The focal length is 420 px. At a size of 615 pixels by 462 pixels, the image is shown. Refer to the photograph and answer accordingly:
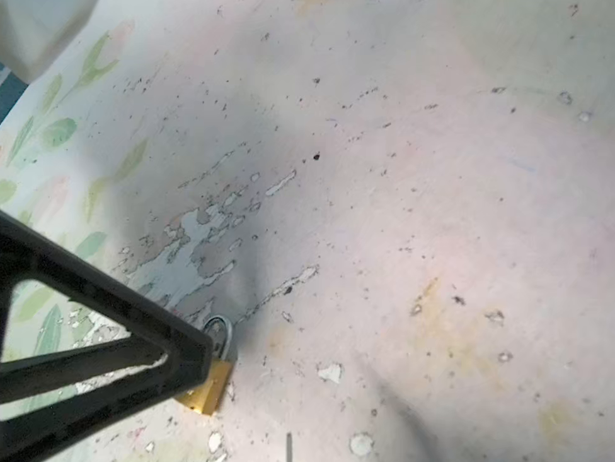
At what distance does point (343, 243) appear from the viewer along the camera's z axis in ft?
0.53

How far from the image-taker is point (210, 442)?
0.15m

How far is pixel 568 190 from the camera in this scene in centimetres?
13.1

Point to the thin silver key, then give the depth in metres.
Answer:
[288,461], 0.134 metres

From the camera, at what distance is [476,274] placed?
0.436 feet

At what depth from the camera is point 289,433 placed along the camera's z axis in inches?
5.44

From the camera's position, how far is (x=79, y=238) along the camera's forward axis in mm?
254

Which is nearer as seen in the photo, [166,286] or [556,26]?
[556,26]

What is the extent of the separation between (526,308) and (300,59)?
6.06 inches

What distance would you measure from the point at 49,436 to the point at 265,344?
0.248 ft

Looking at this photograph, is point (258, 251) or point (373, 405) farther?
point (258, 251)

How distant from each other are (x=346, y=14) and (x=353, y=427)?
6.96 inches

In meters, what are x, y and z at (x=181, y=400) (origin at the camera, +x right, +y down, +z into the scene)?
(-0.050, 0.062, 0.159)

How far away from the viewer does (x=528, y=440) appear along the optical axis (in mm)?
108

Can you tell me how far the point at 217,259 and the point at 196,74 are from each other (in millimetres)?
128

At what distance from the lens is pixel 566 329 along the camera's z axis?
116 mm

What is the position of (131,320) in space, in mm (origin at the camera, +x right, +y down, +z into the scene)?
(-51, 24, 118)

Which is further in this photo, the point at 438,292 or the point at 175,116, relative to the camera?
the point at 175,116
